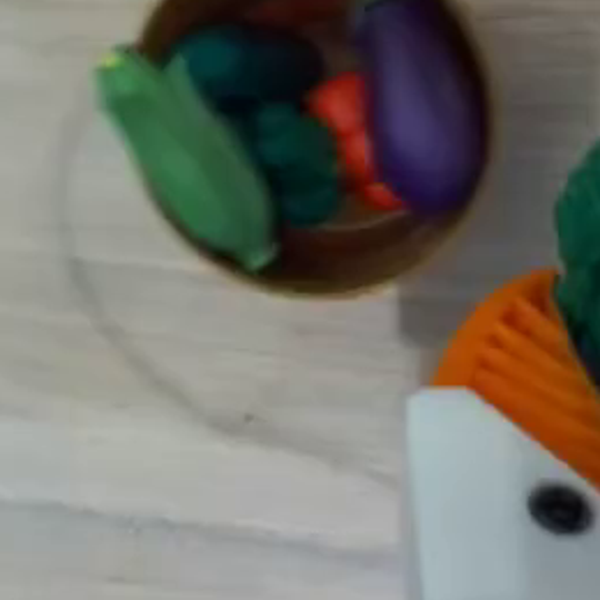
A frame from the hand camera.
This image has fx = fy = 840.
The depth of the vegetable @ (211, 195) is 0.32 meters.
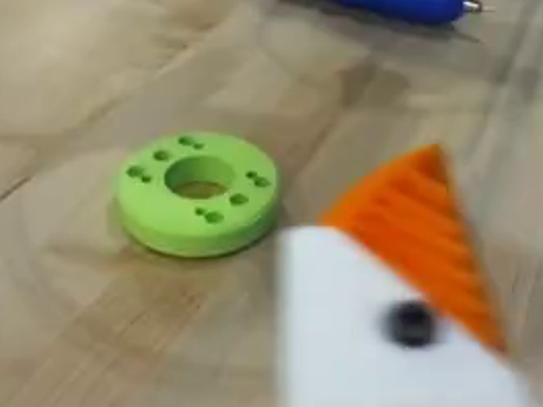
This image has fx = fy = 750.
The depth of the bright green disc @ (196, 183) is 0.43 meters.
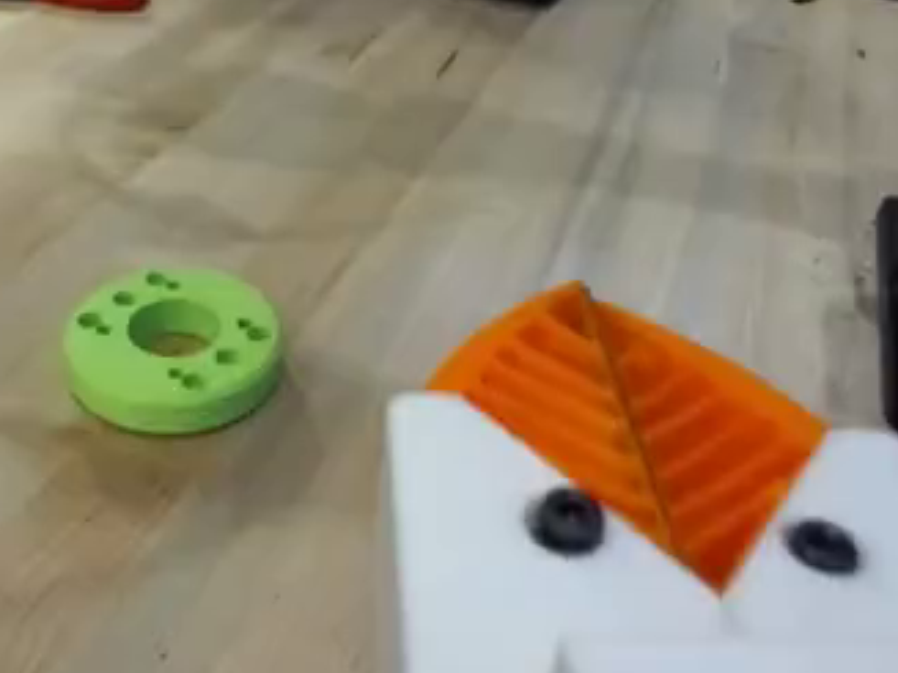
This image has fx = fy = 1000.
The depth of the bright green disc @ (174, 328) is 0.43 meters.
